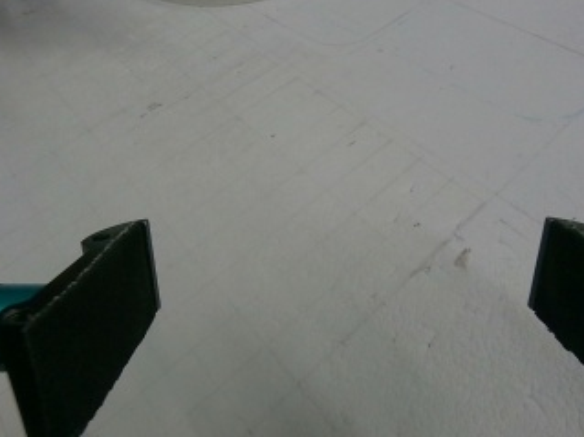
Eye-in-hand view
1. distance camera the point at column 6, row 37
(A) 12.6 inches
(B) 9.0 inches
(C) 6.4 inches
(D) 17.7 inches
A
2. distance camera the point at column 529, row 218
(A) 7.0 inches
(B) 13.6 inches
A
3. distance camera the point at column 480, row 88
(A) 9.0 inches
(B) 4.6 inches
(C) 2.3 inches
A
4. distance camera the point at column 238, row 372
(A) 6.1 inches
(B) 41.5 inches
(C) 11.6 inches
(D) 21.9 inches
A
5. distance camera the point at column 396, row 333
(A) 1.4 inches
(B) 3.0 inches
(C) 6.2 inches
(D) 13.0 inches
C
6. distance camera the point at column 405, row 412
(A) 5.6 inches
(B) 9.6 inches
A
